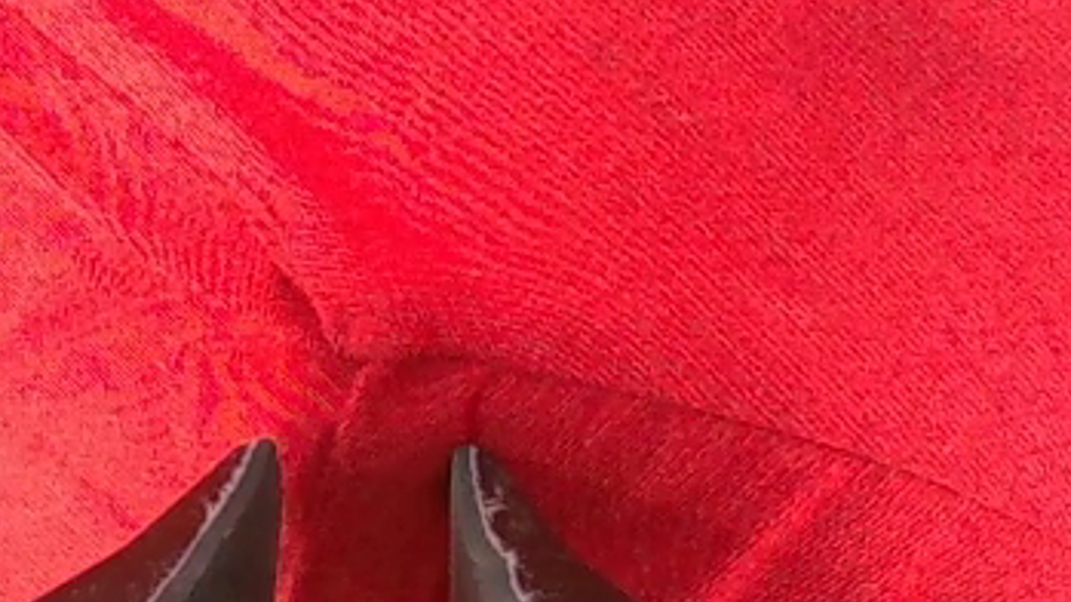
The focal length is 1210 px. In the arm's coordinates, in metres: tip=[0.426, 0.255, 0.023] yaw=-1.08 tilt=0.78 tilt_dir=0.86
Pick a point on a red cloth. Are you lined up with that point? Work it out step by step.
Red cloth: pixel (762, 62)
Where the gripper would land if lowered straight down: (363, 476)
Gap right in the image: about 0.045 m
Gap up in the image: about 0.051 m
Image right, in the arm's axes = (cos(yaw), sin(yaw)) = (cos(-1.08), sin(-1.08)) = (0.471, -0.882)
Image up, in the arm's axes = (-sin(yaw), cos(yaw)) = (0.882, 0.471)
Move = gap right * image right + gap up * image up = 0.045 * (0.471, -0.882) + 0.051 * (0.882, 0.471) = (0.066, -0.016) m
Goal = tip + move = (0.426, 0.255) + (0.066, -0.016) = (0.492, 0.239) m
Distance to move = sqrt(0.066^2 + (-0.016)^2) = 0.068 m
Lined up (within 0.02 m)? 0.068 >= 0.02, so no
